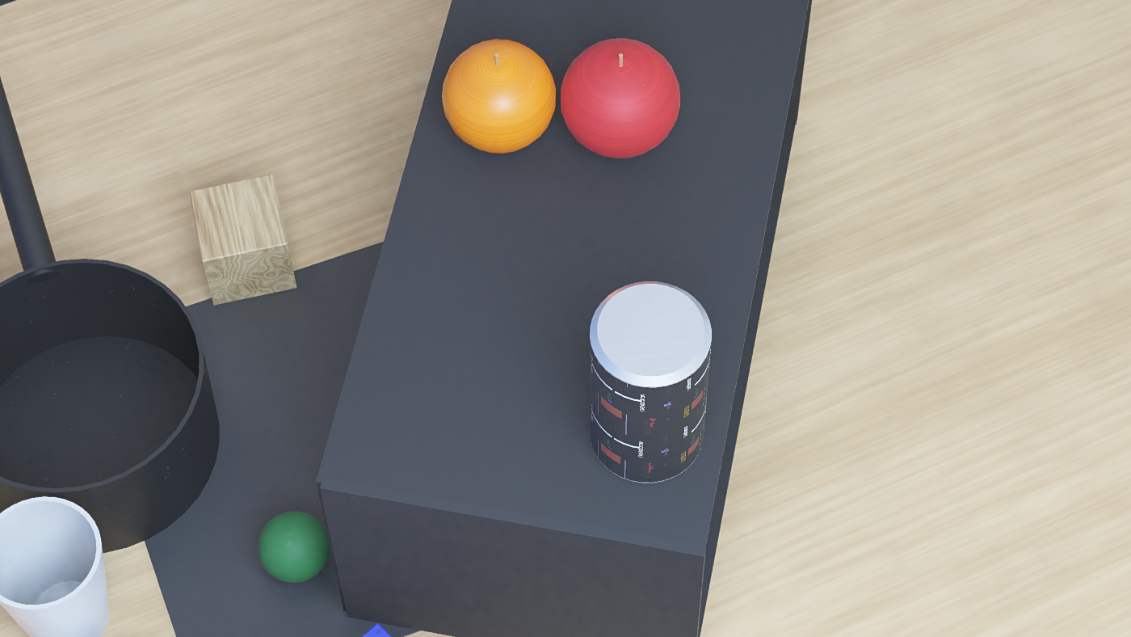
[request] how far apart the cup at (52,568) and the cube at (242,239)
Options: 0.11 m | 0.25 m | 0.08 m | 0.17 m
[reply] 0.25 m
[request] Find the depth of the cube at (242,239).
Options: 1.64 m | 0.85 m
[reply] 1.64 m
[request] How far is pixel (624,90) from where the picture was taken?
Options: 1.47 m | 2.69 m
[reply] 1.47 m
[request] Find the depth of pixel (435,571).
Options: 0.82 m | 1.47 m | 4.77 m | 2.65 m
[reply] 1.47 m
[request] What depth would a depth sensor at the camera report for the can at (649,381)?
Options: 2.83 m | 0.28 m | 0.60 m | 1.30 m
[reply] 1.30 m
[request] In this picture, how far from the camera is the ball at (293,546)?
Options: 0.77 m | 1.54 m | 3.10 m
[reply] 1.54 m
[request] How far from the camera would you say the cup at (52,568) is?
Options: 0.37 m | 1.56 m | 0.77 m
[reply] 1.56 m
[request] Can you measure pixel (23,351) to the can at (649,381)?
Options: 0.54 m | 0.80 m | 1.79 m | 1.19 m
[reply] 0.54 m
